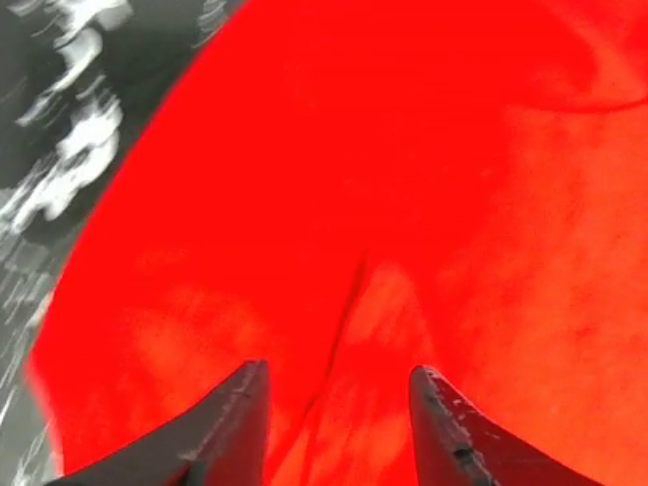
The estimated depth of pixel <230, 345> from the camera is 9.9 in.
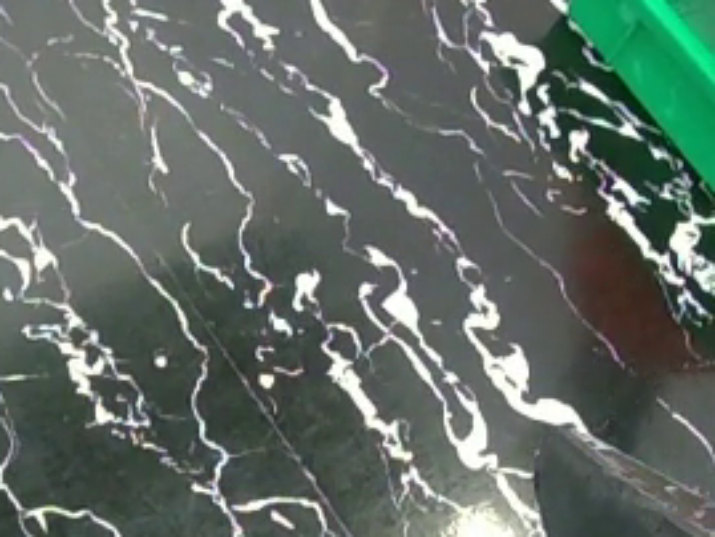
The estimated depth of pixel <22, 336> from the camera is 17.7 in.
